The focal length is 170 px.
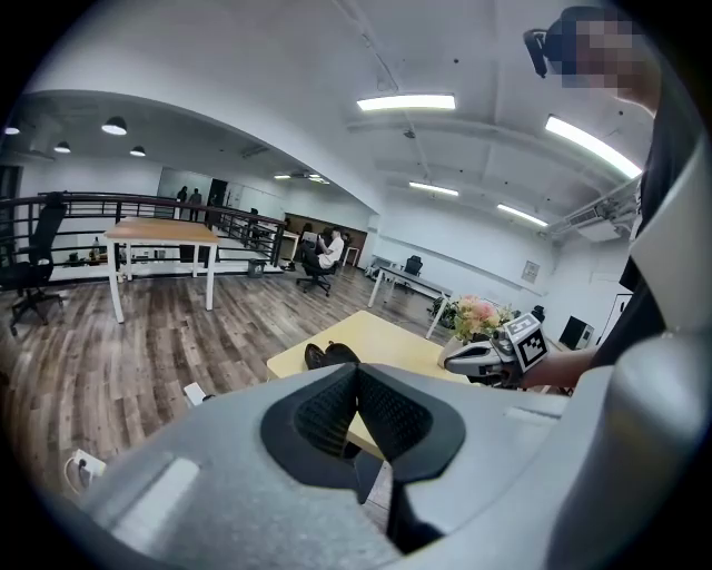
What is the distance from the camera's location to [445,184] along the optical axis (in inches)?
148.77

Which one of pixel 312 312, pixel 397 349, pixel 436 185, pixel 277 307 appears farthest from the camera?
pixel 436 185

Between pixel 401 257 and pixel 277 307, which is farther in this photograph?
pixel 401 257

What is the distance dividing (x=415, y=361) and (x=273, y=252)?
339.5cm

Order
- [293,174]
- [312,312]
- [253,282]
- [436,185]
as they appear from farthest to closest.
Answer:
1. [293,174]
2. [436,185]
3. [253,282]
4. [312,312]

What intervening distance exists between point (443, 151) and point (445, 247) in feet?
9.011

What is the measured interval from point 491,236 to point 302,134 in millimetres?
5476

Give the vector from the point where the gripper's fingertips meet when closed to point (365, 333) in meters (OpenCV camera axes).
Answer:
(0.031, 0.156, 0.570)

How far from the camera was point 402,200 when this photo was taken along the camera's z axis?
17.446 feet

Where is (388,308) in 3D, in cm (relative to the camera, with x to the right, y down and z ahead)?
(66.1, 52.1, 332.9)

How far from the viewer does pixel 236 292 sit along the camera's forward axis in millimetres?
1967

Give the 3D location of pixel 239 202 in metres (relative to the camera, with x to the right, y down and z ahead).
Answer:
(-3.980, -2.783, 4.735)

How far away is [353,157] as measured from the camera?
12.291 ft

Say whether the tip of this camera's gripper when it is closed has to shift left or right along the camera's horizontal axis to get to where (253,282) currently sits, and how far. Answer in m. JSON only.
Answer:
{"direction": "left", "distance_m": 1.649}

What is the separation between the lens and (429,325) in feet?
10.257

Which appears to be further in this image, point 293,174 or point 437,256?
point 293,174

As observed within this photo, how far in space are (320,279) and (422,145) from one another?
3.719 metres

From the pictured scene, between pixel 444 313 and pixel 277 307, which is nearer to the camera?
pixel 277 307

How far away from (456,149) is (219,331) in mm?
4844

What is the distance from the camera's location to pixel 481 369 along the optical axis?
0.250 metres

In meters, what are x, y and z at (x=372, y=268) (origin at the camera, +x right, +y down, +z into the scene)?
(0.525, -0.474, 5.452)

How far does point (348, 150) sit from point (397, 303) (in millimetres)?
3959

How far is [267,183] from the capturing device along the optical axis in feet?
17.621

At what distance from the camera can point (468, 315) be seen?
0.457 metres

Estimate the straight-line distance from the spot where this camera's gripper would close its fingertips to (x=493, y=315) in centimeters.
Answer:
48.9

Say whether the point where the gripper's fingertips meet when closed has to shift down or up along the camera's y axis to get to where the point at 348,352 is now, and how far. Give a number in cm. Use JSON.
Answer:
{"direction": "down", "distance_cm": 14.4}

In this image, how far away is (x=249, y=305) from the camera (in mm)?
1825
